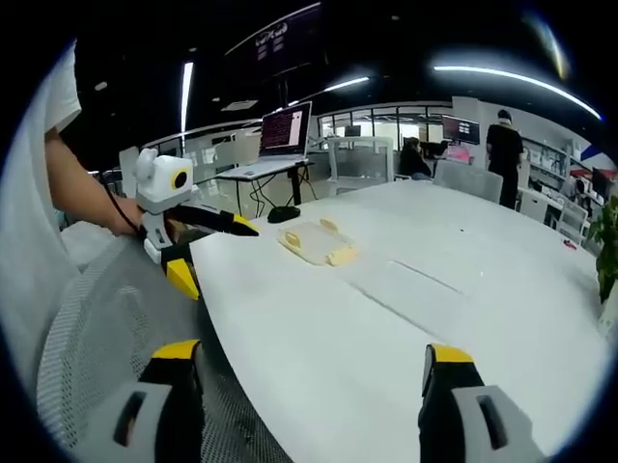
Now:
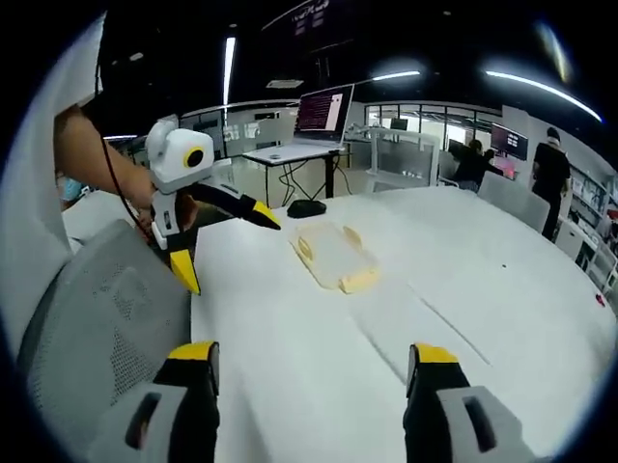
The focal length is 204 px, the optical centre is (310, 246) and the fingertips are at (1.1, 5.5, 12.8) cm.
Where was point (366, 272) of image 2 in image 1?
[347, 248]
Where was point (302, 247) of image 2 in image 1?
[290, 239]
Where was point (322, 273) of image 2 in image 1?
[310, 255]
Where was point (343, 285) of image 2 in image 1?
[330, 260]
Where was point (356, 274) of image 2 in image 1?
[339, 250]
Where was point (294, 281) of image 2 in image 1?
[288, 264]
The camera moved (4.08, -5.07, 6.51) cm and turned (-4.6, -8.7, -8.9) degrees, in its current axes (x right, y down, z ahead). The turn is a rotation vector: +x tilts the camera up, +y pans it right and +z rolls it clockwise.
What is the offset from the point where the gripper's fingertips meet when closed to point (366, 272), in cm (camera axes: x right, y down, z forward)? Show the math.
In image 1: (347, 248)
Lens distortion: small
With the camera's turn undone = (347, 248) rotated by (4.6, 8.7, 8.9) degrees = (381, 240)
Shift in y = 240 - 272 = -32 px
Pixels from centre = 240 - 246 = -6 px
Depth = (focal length * move down - pixels from centre * move ahead) / shift = (204 * (-5.07) - (-6) * 6.51) / (-32) = (-1034.28 - (-39.06)) / (-32) = -995.22 / (-32) = 31.1 cm
Right of the camera ≈ 8.9 cm
Down from the camera ≈ 4.0 cm
Offset = (right, down, depth) - fingertips = (8.9, 4.0, 31.1) - (1.1, 5.5, 12.8) = (7.8, -1.5, 18.3) cm
Is that point where the fingertips would close? no
